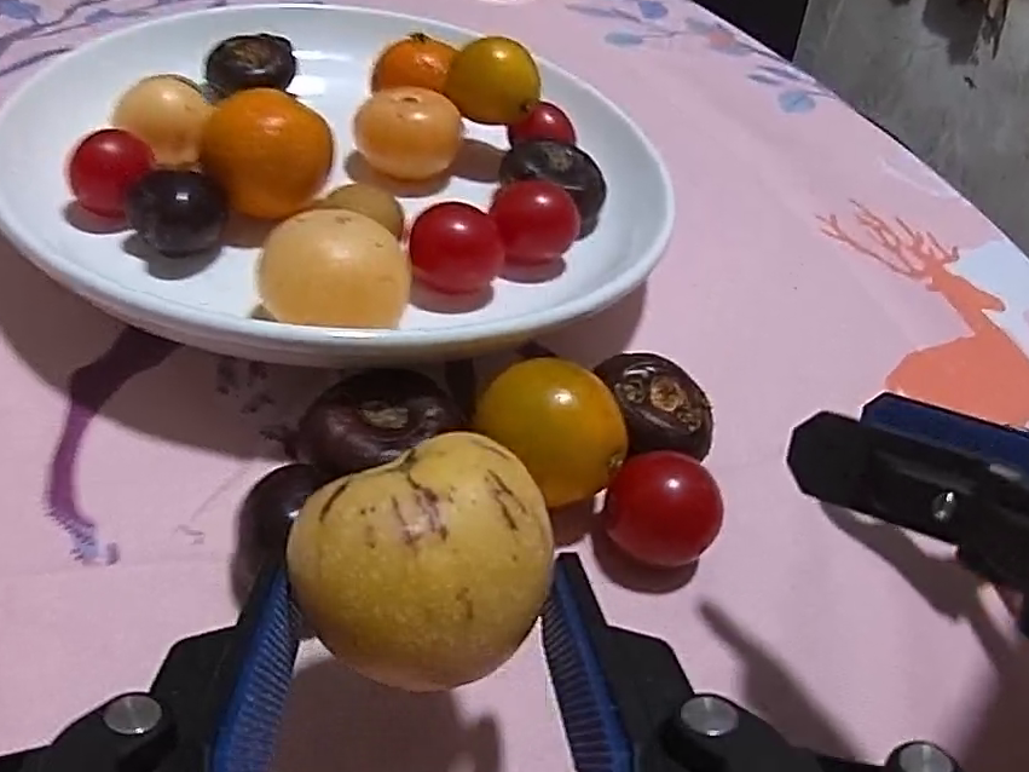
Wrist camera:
Which side of the pale yellow speckled fruit located at (418, 564) is the inner side, facing the red tomato located at (660, 503), in the image, left or right?
Answer: right
To push the white plate located at (163, 307) aside, should the gripper travel along the left or right part of the frame?
Answer: left
To make space for a caption beside the pale yellow speckled fruit located at (418, 564), away from the red tomato located at (660, 503), should the image be padded on the right or left edge?
Answer: left
